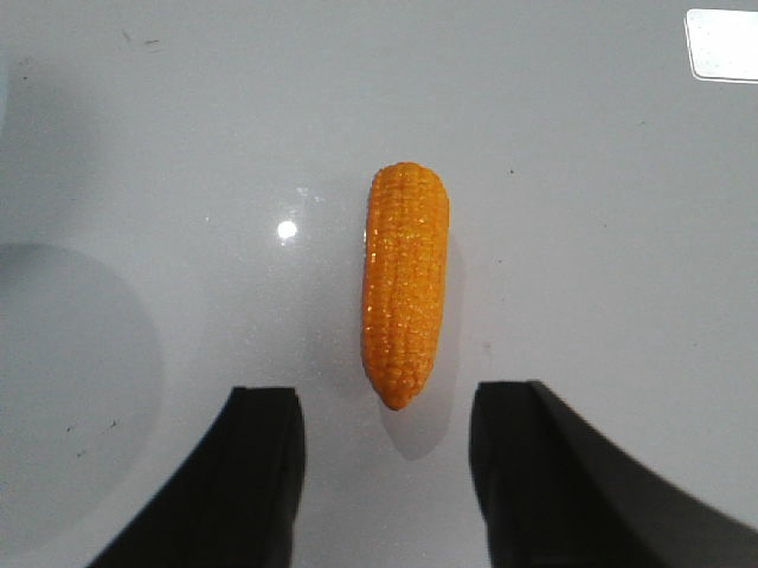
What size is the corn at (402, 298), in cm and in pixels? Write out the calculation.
Actual size ≈ 13.4 cm
Opposite edges: (396, 409), (411, 162)
Apparent size = √((411 - 396)² + (409 - 162)²) = 247 px
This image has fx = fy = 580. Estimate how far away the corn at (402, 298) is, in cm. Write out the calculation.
Depth = focal length · actual size / apparent size = 580 · 13.4 / 247 = 31.5 cm
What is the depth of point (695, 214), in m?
0.348
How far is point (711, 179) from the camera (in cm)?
35.9
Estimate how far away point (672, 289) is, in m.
0.327
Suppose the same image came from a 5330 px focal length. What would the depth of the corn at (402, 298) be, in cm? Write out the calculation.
Depth = focal length · actual size / apparent size = 5330 · 13.4 / 247 = 289.2 cm
